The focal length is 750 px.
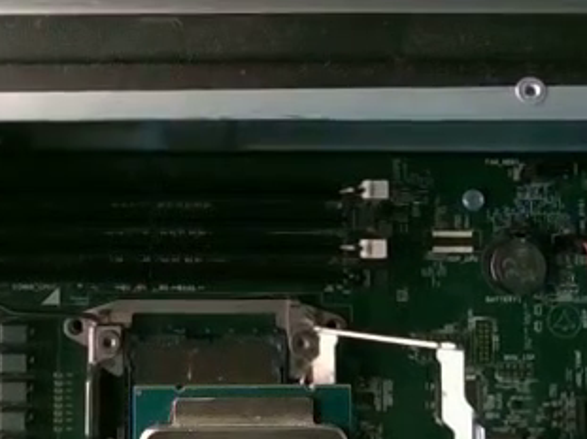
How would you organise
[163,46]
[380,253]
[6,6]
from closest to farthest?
[163,46] → [380,253] → [6,6]

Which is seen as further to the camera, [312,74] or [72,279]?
[72,279]

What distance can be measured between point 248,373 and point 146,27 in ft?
0.559

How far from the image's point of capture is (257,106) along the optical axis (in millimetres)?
129

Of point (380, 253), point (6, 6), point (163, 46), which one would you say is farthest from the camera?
point (6, 6)

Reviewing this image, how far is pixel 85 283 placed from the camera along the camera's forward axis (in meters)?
0.269

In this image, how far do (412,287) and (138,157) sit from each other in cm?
11.2

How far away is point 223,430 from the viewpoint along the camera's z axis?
146mm

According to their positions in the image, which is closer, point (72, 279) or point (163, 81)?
point (163, 81)

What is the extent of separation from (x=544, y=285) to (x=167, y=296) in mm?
138

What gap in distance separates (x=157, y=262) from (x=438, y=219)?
10.5 cm

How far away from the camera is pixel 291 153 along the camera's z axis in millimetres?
278

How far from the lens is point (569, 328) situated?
28.9 cm

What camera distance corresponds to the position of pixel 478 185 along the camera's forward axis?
0.286 meters

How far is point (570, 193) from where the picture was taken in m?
0.290

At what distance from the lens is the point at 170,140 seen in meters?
0.255

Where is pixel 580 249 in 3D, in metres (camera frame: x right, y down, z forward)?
(0.103, 0.011, 0.286)

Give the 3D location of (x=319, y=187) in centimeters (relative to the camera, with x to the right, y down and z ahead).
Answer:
(0.9, -1.2, 27.7)

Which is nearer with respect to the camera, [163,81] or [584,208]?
[163,81]

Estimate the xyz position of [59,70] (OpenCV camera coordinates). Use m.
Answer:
(-0.041, -0.026, 0.125)

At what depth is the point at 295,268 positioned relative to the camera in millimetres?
276

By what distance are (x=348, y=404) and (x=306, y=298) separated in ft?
0.391

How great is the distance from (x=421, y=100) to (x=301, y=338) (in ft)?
0.507
